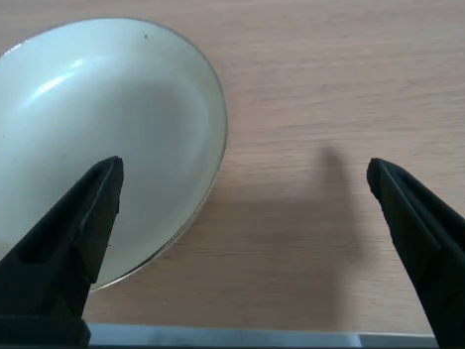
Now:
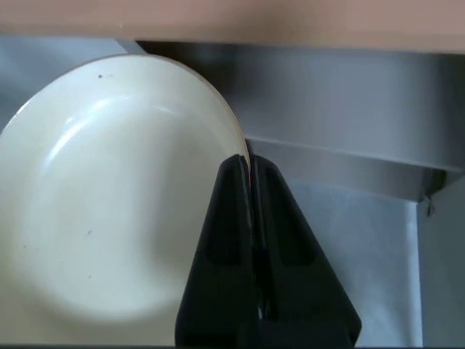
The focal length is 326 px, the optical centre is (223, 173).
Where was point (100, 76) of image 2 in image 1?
moved
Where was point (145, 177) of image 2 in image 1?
out of view
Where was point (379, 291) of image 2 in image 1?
out of view
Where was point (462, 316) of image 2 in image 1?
out of view
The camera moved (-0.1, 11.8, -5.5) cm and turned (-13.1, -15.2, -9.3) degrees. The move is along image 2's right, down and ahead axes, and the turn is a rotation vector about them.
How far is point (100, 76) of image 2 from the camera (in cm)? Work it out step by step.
Match in image 1: it moved, so can't triangulate
Depth by eye ≈ 16.7 cm
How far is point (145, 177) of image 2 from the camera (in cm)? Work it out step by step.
Match in image 1: out of view, so can't triangulate
Depth by eye ≈ 16.9 cm
